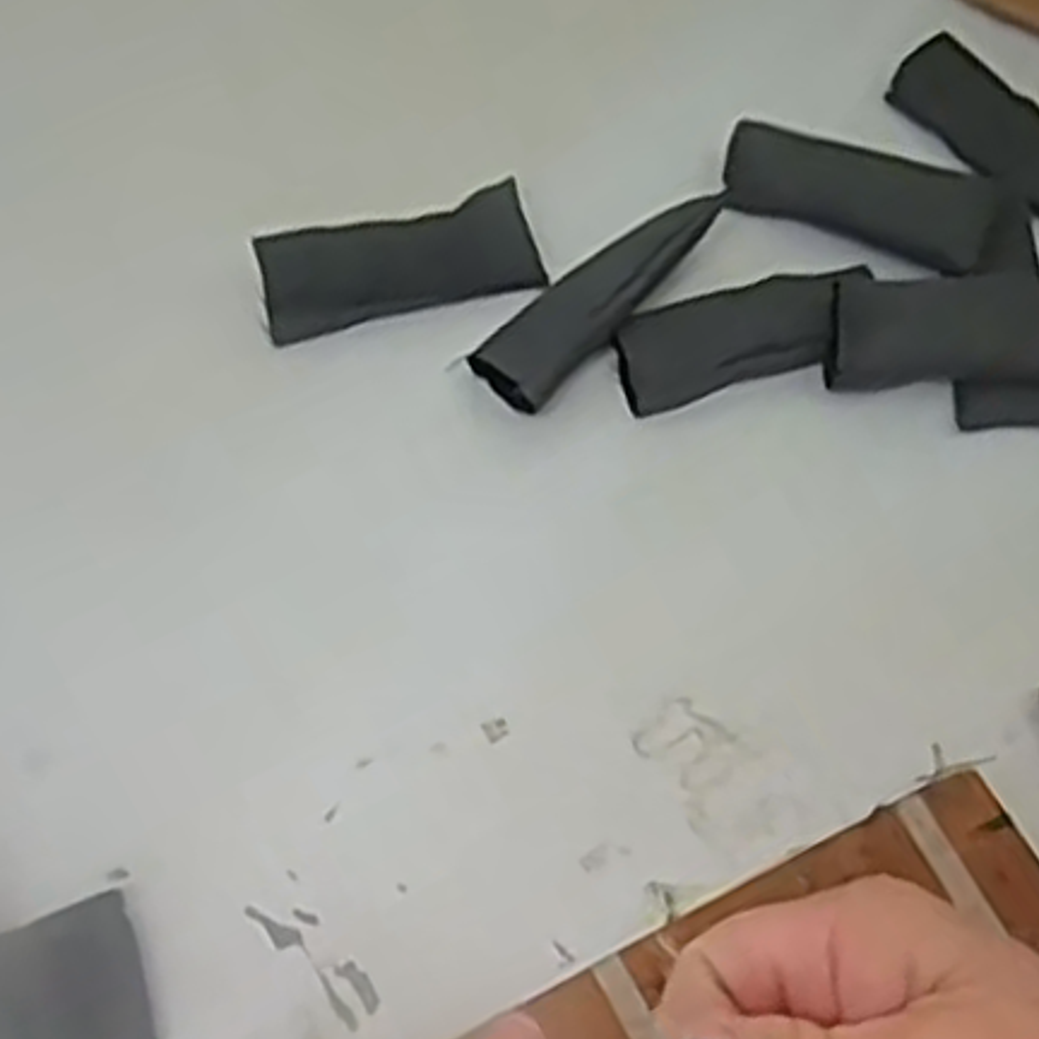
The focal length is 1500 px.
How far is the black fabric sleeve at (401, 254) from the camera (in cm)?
55.4
